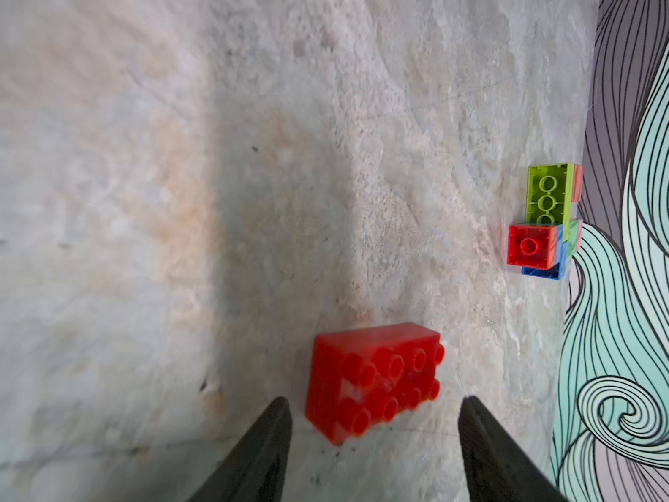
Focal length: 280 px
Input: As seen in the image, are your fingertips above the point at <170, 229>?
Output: no
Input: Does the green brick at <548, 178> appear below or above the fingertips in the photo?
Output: above
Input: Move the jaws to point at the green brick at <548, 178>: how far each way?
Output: right: 159 mm and up: 27 mm
